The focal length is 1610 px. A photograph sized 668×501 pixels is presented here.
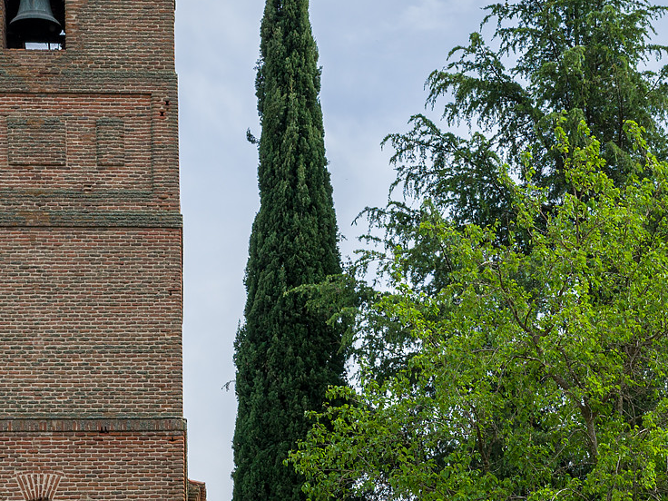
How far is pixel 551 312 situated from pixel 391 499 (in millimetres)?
3189

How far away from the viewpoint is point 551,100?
19.0 meters

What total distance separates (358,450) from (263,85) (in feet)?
18.9

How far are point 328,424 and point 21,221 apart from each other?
408cm

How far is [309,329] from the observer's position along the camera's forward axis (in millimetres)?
18555

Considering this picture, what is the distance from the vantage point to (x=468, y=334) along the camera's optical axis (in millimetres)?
15018

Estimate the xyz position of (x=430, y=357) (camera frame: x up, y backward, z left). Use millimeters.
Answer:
(-1003, -15192, -914)

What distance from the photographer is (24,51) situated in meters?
18.1

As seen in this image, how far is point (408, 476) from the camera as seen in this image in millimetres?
15233

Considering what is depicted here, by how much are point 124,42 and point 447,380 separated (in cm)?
596

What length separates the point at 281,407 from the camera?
60.0 ft

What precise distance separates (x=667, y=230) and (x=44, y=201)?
22.1 feet

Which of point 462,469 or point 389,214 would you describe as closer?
point 462,469

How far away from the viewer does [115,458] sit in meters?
17.3

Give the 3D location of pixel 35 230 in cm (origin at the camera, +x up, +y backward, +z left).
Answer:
(22, -1774, 319)

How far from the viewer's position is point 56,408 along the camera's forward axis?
17.4 meters

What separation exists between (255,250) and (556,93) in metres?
4.02

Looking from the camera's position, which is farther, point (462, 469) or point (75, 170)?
point (75, 170)

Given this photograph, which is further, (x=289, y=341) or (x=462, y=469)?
(x=289, y=341)

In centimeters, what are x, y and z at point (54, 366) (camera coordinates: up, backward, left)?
(-121, -1752, 293)

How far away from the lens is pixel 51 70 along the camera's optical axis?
18.0m
